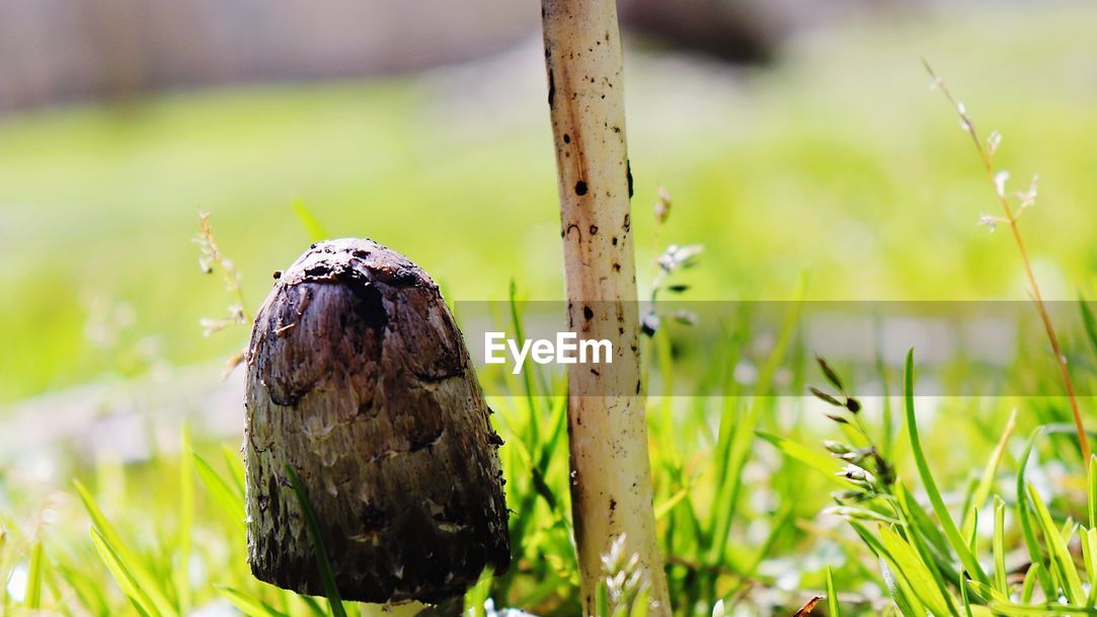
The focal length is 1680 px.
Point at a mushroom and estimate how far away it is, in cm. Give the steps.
Location: (369, 434)
Opposite edges: (329, 242), (402, 600)
Size in pixels = sqrt((402 - 329)^2 + (600 - 242)^2) = 365 px
Actual size: about 5.8 cm
Distance from the camera = focal length * actual size / size in pixels = 1680 * 5.8 / 365 = 26.7 cm
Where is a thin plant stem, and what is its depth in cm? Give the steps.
Location: (1017, 239)
Opposite edges: (927, 64), (1087, 469)
Size in pixels = sqrt((1087 - 927)^2 + (469 - 64)^2) = 435 px
Actual size: about 8.1 cm
Distance from the camera = focal length * actual size / size in pixels = 1680 * 8.1 / 435 = 31.3 cm
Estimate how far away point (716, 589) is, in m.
0.339
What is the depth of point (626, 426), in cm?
28.6
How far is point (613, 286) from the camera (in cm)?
28.0
